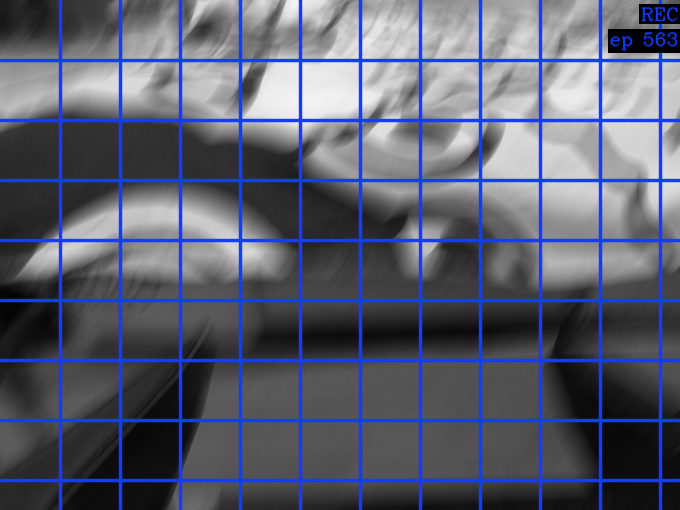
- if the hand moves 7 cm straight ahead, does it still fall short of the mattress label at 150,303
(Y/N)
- Y
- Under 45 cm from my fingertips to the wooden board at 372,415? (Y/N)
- Y
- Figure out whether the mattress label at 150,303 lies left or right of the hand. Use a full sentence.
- In the photo, the mattress label at 150,303 is found to the left of the gripper.
